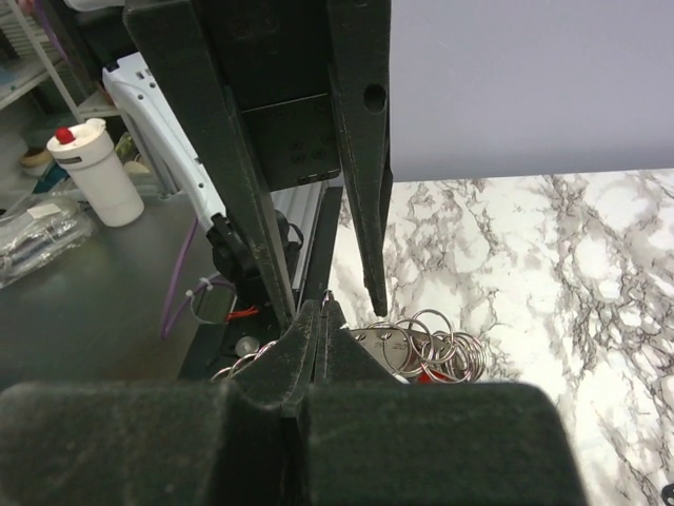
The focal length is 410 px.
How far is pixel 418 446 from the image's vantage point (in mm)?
31

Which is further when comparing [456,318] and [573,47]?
[573,47]

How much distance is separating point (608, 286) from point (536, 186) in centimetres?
21.6

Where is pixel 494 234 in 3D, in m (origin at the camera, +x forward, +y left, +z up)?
(0.593, -0.222, 0.030)

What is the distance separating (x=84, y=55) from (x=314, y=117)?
368 mm

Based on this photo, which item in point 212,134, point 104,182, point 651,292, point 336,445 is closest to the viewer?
point 336,445

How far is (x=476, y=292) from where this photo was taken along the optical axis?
1.717 feet

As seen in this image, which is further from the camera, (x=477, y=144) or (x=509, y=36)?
(x=477, y=144)

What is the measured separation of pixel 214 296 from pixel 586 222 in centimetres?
53.7

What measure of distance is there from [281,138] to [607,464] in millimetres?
403

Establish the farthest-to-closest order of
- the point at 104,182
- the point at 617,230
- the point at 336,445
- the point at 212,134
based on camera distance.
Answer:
1. the point at 104,182
2. the point at 617,230
3. the point at 212,134
4. the point at 336,445

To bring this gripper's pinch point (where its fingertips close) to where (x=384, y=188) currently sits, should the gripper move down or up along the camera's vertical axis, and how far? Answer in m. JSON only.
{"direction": "up", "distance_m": 0.050}

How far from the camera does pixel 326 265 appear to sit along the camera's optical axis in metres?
0.598

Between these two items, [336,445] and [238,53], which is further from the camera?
[238,53]

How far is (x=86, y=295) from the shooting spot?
613 millimetres

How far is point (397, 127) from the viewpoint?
681 millimetres

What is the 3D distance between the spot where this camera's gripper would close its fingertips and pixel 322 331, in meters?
0.038

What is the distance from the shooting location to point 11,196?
7.232 feet

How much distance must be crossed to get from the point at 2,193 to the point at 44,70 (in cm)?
70.2

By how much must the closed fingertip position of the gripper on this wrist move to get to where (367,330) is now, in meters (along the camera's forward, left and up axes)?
(0.353, -0.039, -0.071)

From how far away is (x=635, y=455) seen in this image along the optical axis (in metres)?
0.367

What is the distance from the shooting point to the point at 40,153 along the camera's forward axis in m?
2.371

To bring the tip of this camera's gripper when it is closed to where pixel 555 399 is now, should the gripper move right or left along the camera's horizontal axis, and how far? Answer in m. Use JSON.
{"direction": "right", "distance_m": 0.224}

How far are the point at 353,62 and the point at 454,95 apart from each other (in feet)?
1.849

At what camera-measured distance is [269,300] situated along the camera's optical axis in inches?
21.01

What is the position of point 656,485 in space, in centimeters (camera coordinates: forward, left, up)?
(35.0, -27.1, -19.6)

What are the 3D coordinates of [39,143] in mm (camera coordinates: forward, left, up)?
(2450, 1801, 667)
